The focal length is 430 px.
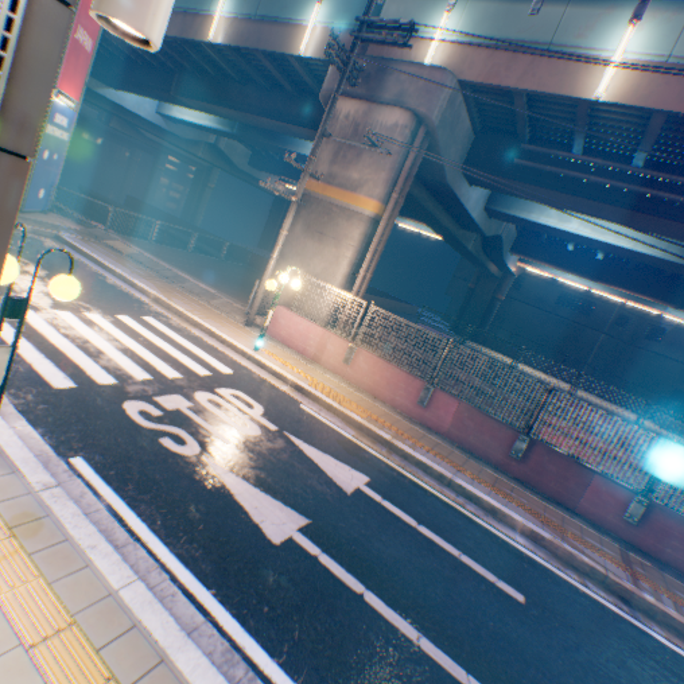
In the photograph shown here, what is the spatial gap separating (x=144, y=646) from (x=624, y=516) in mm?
9423

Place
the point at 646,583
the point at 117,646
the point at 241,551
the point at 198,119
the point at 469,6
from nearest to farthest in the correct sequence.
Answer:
1. the point at 117,646
2. the point at 241,551
3. the point at 646,583
4. the point at 469,6
5. the point at 198,119

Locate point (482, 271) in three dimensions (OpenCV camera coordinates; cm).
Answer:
(1191, -616, 3761)

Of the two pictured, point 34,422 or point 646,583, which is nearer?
point 34,422

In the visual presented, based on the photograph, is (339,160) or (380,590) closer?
(380,590)

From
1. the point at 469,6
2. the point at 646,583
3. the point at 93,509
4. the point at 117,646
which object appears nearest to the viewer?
the point at 117,646

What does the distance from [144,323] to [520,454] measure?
9.43 m

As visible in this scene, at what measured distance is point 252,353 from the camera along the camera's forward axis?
1111 cm

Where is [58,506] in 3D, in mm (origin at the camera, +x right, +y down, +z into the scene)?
(-2731, 1577, 4043)

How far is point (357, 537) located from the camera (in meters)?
6.05

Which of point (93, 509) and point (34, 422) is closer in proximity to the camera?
point (93, 509)

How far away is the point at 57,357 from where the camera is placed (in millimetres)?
7082

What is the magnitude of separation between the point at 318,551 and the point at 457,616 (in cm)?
180

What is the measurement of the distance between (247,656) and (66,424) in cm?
371

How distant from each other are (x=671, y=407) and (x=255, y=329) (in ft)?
166

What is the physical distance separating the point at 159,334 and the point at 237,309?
14.2 ft

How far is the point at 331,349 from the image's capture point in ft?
40.3

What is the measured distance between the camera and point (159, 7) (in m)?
1.69

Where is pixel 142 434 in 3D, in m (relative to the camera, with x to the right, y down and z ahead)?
(-2.90, 1.32, 6.10)

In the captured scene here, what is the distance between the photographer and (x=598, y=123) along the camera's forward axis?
12786 mm

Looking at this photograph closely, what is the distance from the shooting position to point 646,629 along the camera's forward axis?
23.3 ft

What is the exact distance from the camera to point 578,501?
9.74 m

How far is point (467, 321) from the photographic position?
41983 millimetres
